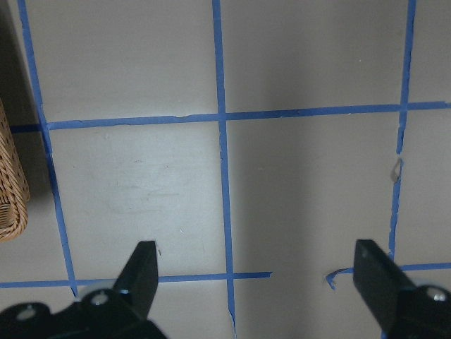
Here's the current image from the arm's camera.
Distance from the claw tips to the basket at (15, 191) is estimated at 36.1 centimeters.
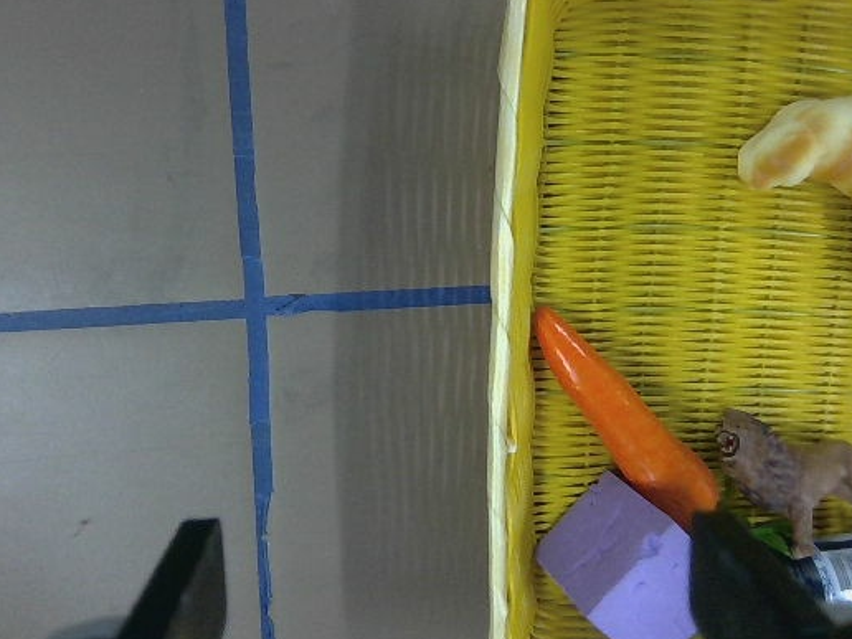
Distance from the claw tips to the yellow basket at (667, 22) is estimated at 31.0 centimeters.
